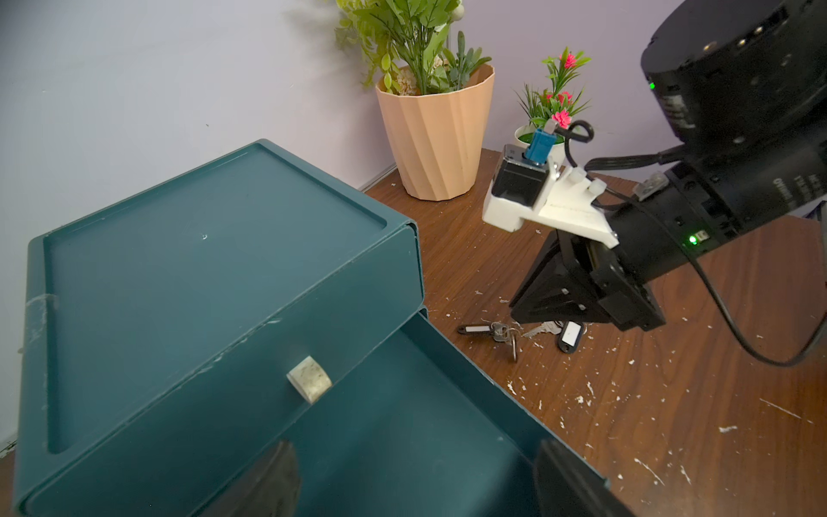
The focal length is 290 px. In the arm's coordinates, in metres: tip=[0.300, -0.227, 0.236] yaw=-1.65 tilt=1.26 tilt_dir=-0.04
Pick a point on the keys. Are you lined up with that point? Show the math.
Keys: pixel (501, 332)
Where the gripper would land if it went straight down: (414, 446)
Error right in the picture ≈ 0.085 m
Error up in the picture ≈ 0.183 m
Picture right, in the arm's axes = (cos(yaw), sin(yaw)) = (cos(-1.65), sin(-1.65)) = (-0.079, -0.997)
Picture up, in the arm's axes = (-sin(yaw), cos(yaw)) = (0.997, -0.079)
Move = error right × picture right + error up × picture up = 0.085 × (-0.079, -0.997) + 0.183 × (0.997, -0.079) = (0.176, -0.099) m
Target = tip + move = (0.300, -0.227) + (0.176, -0.099) = (0.476, -0.326) m
Distance to move = √(0.176² + (-0.099)²) = 0.202 m
Lined up (within 0.02 m)? 0.202 ≥ 0.02, so no
